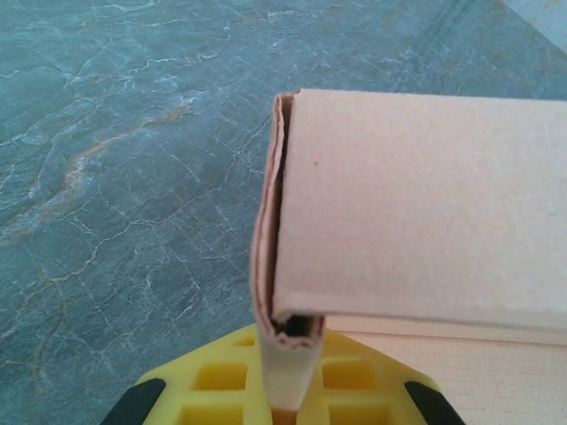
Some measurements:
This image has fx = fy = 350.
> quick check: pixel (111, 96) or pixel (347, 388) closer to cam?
pixel (347, 388)
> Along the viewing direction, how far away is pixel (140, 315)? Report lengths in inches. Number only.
5.3
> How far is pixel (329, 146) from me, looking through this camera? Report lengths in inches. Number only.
2.0
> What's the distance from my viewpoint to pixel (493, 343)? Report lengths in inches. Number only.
5.0
